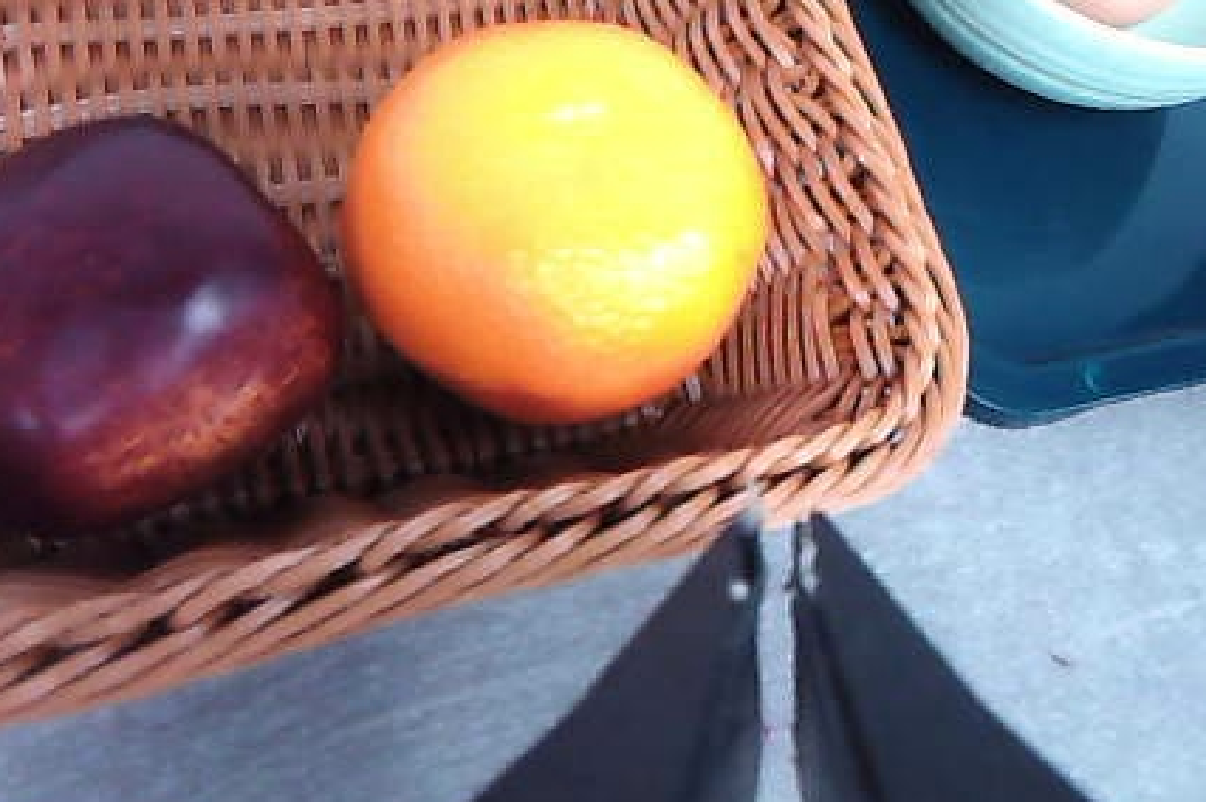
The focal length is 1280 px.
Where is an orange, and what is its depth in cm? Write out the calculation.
Pixel: (557, 193)
Edge pixels: (368, 123), (736, 308)
Apparent size = √((736 − 368)² + (308 − 123)²) = 412 px
Actual size ≈ 7.3 cm
Depth = focal length × actual size / apparent size = 1280 × 7.3 / 412 = 22.7 cm
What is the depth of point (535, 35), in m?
0.236
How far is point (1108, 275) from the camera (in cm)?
33.2
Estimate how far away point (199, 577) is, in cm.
17.9
